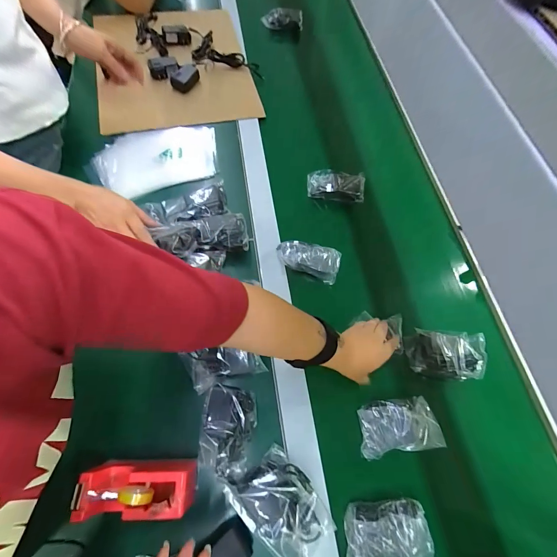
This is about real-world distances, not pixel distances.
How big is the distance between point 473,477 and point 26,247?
856 millimetres

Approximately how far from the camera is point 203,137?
69.3cm

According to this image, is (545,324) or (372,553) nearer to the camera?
(372,553)

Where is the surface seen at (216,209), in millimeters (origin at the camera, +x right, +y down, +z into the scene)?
(-124, -139, 586)

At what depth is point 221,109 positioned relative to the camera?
84.6cm

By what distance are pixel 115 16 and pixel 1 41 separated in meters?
0.700

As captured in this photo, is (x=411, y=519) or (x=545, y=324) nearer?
(x=411, y=519)

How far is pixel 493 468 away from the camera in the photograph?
634mm

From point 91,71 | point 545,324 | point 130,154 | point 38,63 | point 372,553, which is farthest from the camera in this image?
point 545,324

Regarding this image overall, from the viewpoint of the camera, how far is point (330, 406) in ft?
1.788

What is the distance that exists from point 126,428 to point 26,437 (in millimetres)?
309

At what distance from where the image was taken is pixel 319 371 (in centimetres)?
56.1

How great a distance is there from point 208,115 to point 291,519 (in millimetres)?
930

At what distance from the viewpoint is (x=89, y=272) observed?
0.624 feet

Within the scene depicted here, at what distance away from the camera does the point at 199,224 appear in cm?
52.4

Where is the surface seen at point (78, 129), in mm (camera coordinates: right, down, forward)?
(-478, -355, 696)

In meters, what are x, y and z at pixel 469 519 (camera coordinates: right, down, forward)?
(0.386, 0.488, 0.590)

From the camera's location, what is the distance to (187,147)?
67.2 cm

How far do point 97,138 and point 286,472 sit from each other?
0.814m

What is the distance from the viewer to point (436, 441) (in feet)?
1.460

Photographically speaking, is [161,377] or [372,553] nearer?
[372,553]

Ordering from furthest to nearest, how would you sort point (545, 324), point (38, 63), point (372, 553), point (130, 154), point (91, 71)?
1. point (545, 324)
2. point (91, 71)
3. point (130, 154)
4. point (38, 63)
5. point (372, 553)

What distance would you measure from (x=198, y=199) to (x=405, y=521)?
0.622 m
